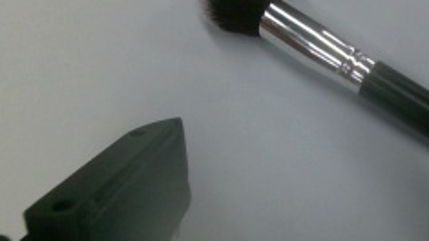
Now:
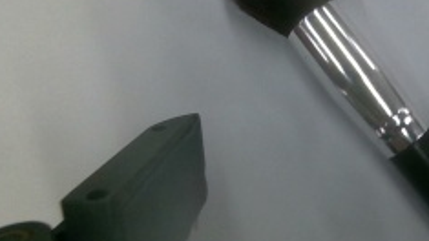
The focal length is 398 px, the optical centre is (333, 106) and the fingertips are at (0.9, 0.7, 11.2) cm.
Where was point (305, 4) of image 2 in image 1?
[263, 2]
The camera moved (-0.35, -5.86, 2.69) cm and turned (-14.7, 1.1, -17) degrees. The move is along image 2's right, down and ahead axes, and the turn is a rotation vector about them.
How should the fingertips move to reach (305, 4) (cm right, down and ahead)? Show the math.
Match in image 1: (263, 2)
Lens distortion: small
With the camera's turn undone = (263, 2) rotated by (14.7, -1.1, 17) degrees = (300, -137)
Shift in y = -137 − 4 = -141 px
Pixels from centre = -137 − 106 = -243 px
Depth = (focal length × move down − pixels from centre × move ahead) / shift = (398 × (-5.86) − (-243) × 2.69) / (-141) = (-2332.28 − (-653.67)) / (-141) = -1678.61 / (-141) = 11.9 cm
Right of the camera = (x − centre x) × depth / focal length = (305 − 333) × 11.9 / 398 = -0.8 cm
Down from the camera = (y − centre y) × depth / focal length = (4 − 106) × 11.9 / 398 = -3.0 cm
Offset = (right, down, depth) − fingertips = (-0.8, -3.0, 11.9) − (0.9, 0.7, 11.2) = (-1.7, -3.7, 0.7) cm
Between the fingers? no
